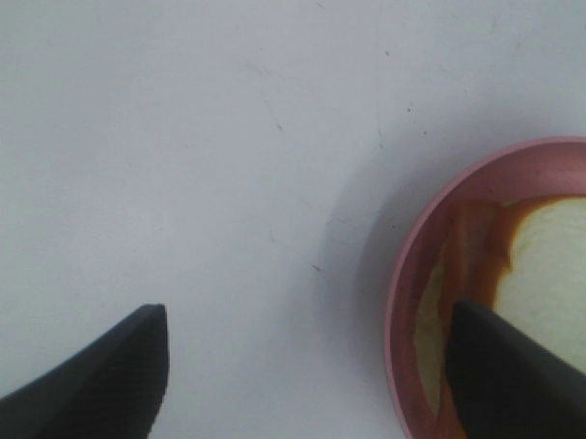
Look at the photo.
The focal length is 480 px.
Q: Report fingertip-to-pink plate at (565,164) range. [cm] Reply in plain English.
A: About 20.7 centimetres.
